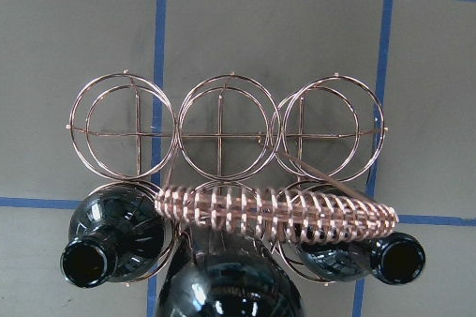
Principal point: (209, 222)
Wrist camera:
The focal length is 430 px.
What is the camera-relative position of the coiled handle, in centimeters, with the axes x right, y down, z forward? (2.5, -0.4, 15.5)
